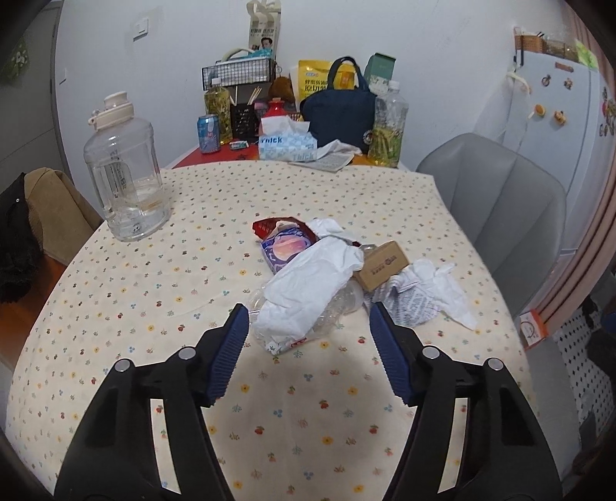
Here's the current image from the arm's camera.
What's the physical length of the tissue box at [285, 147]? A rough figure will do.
Approx. 0.14 m.
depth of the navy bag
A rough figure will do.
Approx. 0.57 m.
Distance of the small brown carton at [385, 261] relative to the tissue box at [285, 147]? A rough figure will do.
Approx. 0.42 m.
